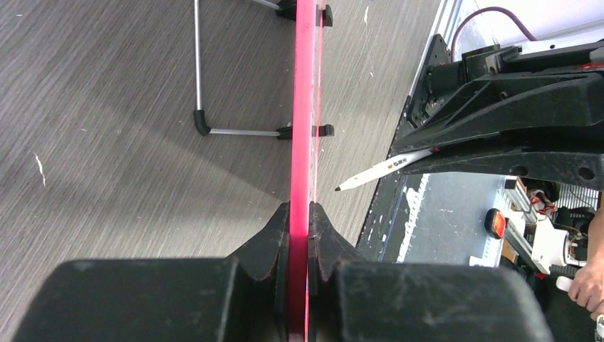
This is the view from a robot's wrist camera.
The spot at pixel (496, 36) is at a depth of 76 cm.
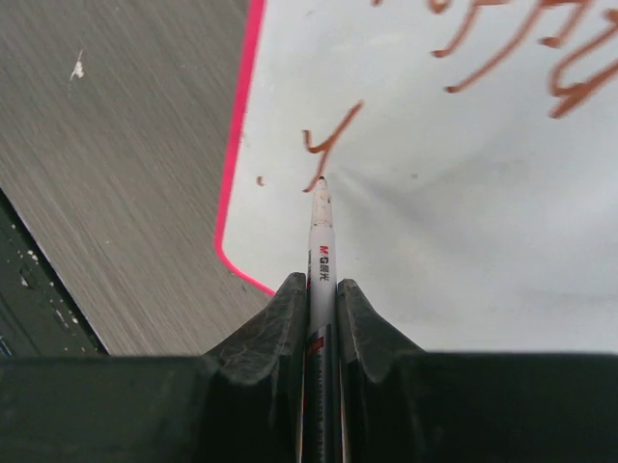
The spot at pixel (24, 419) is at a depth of 3 cm.
